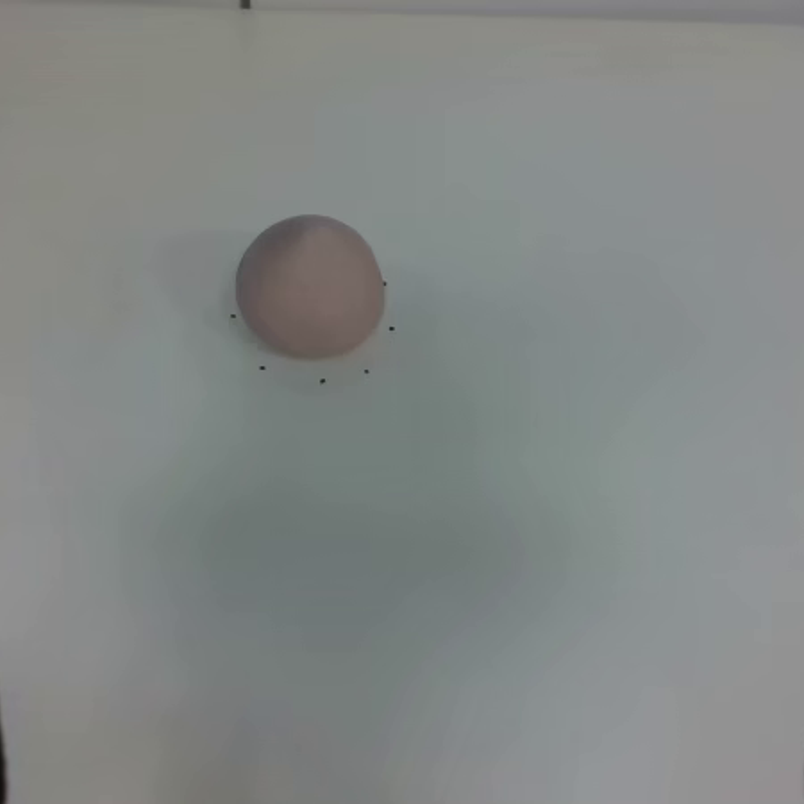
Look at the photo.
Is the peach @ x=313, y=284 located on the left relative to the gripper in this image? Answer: Yep
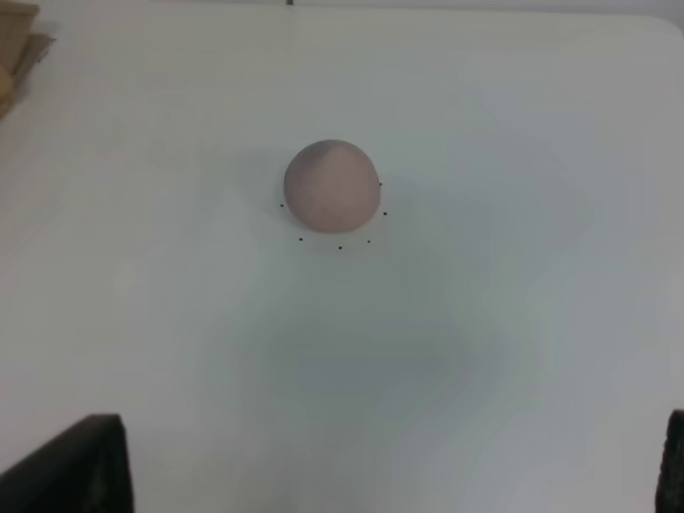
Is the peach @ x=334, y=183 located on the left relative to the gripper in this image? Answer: Yep
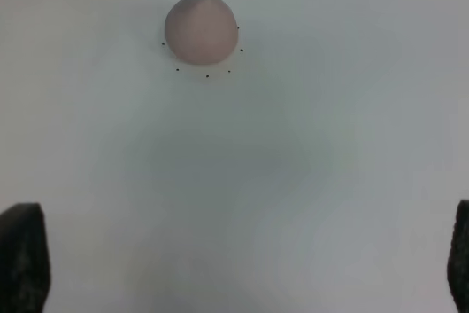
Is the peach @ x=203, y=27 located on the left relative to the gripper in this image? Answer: Yep
